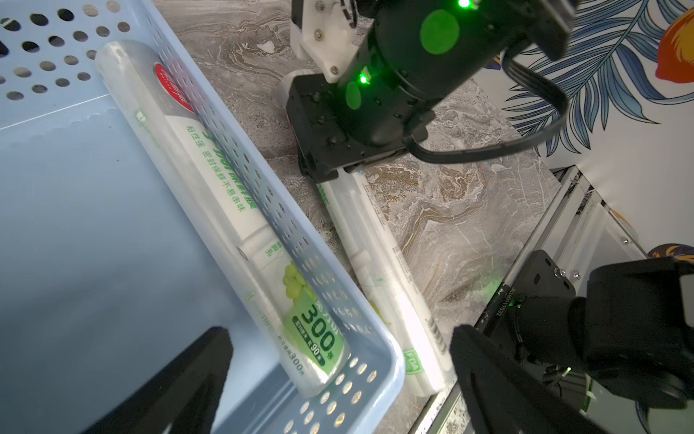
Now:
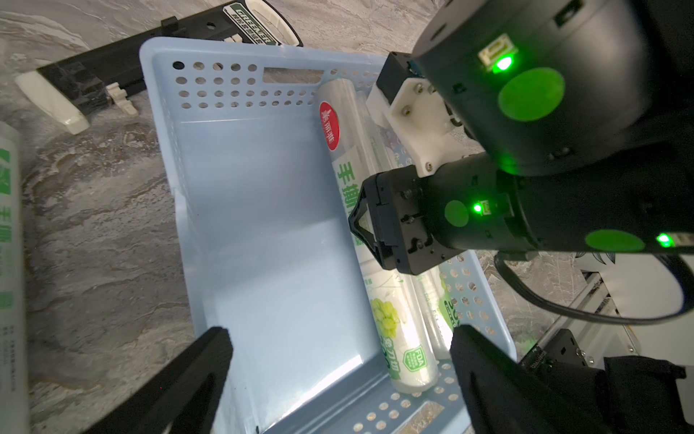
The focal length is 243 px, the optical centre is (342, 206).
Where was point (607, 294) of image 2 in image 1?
[589, 187]
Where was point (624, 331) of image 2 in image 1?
[613, 221]
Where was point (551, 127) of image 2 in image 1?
moved
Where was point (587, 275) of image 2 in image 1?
[561, 173]
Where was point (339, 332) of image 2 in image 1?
hidden
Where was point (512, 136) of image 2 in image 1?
moved
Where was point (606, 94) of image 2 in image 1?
moved
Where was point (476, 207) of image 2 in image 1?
moved
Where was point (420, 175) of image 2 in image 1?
moved
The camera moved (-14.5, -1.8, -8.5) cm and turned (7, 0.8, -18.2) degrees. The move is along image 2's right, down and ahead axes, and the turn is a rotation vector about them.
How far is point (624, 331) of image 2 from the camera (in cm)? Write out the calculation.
In image 1: (613, 221)
Lens distortion: small, but non-square pixels can throw off triangulation
Depth by eye ≈ 48.9 cm
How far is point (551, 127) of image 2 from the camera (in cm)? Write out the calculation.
In image 1: it moved, so can't triangulate
Depth by eye ≈ 7.7 cm
